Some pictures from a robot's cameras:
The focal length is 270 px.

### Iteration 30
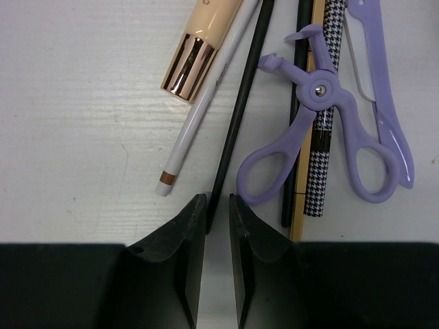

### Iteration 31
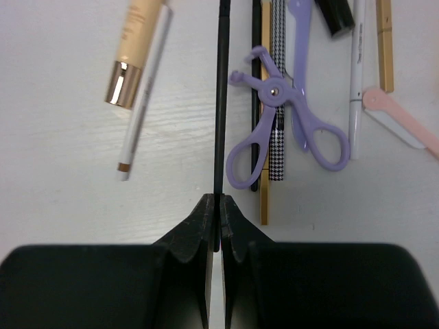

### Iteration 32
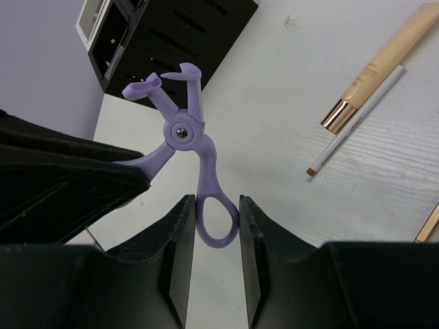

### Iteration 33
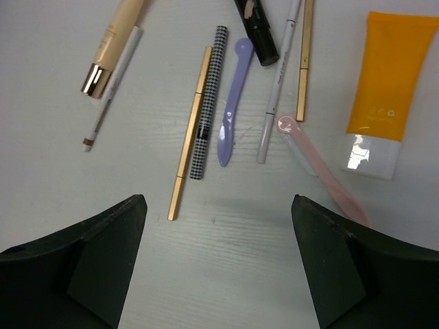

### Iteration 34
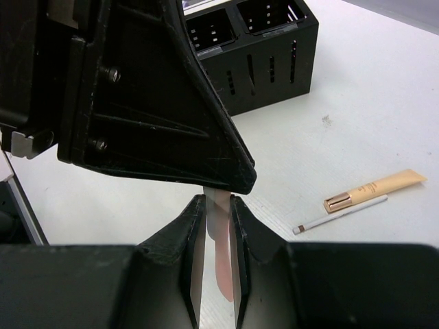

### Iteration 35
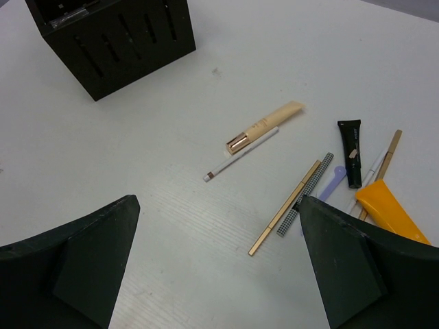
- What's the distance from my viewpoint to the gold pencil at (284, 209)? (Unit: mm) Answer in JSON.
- {"estimate_mm": 333}
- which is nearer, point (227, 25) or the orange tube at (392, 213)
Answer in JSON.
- {"estimate": "orange tube at (392, 213)"}
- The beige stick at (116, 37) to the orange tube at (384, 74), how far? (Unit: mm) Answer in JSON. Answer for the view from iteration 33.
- {"estimate_mm": 215}
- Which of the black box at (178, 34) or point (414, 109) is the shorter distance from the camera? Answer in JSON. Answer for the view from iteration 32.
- {"estimate": "point (414, 109)"}
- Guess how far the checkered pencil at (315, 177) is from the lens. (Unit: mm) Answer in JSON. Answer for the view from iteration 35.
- {"estimate_mm": 344}
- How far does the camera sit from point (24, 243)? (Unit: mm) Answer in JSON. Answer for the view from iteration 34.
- {"estimate_mm": 405}
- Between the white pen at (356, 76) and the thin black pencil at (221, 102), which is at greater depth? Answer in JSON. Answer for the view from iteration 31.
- {"estimate": "white pen"}
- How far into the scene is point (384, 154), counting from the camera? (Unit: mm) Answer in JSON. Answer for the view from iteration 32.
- {"estimate_mm": 226}
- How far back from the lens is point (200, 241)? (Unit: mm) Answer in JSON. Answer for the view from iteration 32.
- {"estimate_mm": 359}
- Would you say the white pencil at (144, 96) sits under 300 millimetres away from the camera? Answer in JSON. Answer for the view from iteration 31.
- {"estimate": true}
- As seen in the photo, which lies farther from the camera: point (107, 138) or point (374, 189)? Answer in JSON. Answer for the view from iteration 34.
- {"estimate": "point (374, 189)"}
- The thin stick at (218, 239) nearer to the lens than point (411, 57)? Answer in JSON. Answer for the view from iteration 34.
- {"estimate": true}
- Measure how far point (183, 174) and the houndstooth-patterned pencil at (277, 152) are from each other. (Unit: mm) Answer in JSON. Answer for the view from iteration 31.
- {"estimate_mm": 68}
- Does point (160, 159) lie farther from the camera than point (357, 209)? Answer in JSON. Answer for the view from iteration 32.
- {"estimate": false}
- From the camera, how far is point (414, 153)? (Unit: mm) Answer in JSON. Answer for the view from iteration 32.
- {"estimate_mm": 211}
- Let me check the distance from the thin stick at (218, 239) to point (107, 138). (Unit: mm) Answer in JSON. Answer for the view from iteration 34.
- {"estimate_mm": 86}
